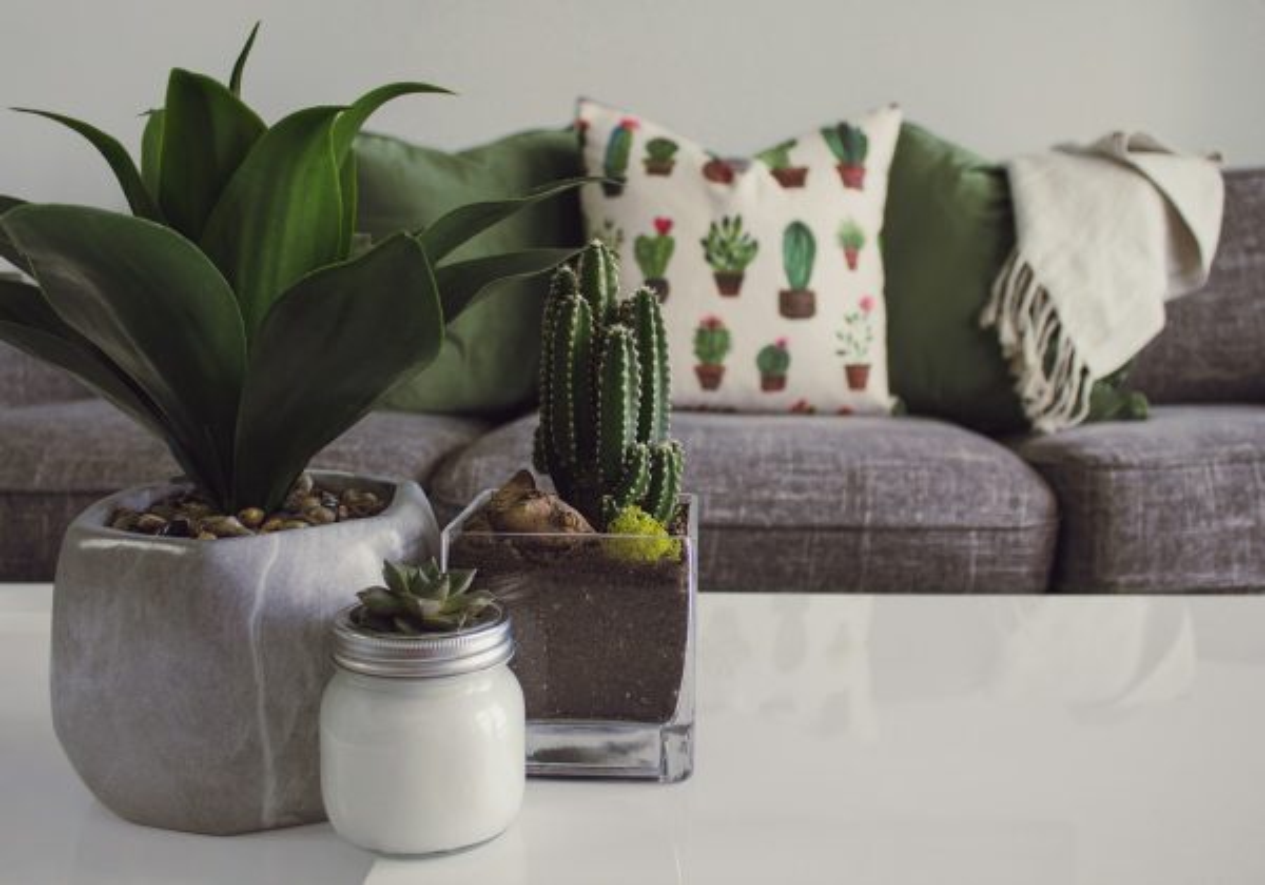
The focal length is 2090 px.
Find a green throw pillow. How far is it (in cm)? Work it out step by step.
Location: (947, 283)
Edge pixels: (935, 135), (958, 422)
Size in the image = √((958 − 935)² + (422 − 135)²) = 288 px
Physical size ≈ 35.2 cm
Distance from the camera = focal length × physical size / size in the image = 2090 × 35.2 / 288 = 255.4 cm
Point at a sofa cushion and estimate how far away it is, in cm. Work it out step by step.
Location: (833, 502)
Edge pixels: (445, 464), (1053, 527)
Size in the image = √((1053 − 445)² + (527 − 464)²) = 611 px
Physical size ≈ 63.2 cm
Distance from the camera = focal length × physical size / size in the image = 2090 × 63.2 / 611 = 216.2 cm
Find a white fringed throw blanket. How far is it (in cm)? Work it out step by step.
Location: (1097, 264)
Edge pixels: (1023, 407), (1160, 144)
Size in the image = √((1160 − 1023)² + (407 − 144)²) = 297 px
Physical size ≈ 35.4 cm
Distance from the camera = focal length × physical size / size in the image = 2090 × 35.4 / 297 = 249.1 cm
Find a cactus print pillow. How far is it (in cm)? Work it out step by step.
Location: (755, 258)
Edge pixels: (582, 102), (890, 401)
Size in the image = √((890 − 582)² + (401 − 102)²) = 429 px
Physical size ≈ 51.5 cm
Distance from the camera = focal length × physical size / size in the image = 2090 × 51.5 / 429 = 250.9 cm
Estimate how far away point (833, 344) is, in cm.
249.0
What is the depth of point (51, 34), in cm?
301.0
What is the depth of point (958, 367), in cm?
252.6
